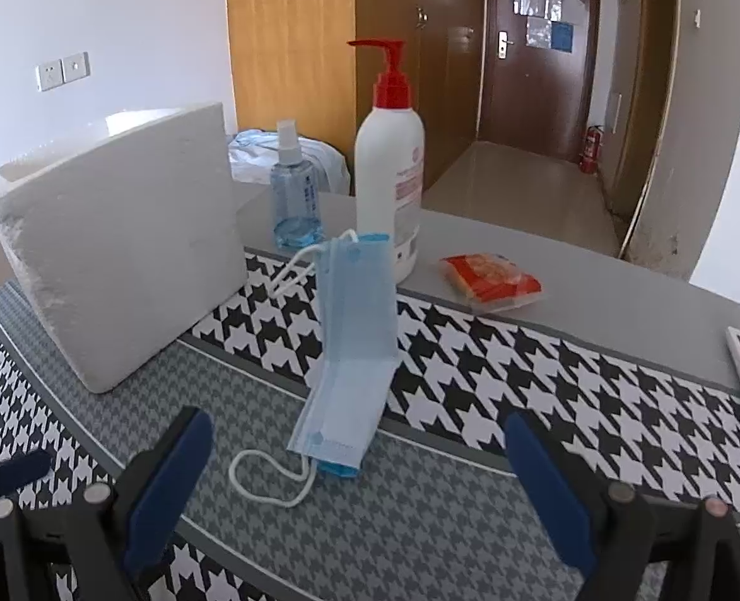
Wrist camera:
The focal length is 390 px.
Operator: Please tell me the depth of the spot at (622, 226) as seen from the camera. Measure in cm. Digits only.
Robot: 205.8
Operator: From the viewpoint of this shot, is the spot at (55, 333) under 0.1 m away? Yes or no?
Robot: no
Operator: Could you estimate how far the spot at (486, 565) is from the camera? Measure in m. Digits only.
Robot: 0.150
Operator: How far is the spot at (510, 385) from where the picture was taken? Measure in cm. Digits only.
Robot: 24.2
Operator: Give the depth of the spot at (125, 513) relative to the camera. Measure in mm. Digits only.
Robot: 59
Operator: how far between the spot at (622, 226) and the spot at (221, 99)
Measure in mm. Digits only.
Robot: 2358
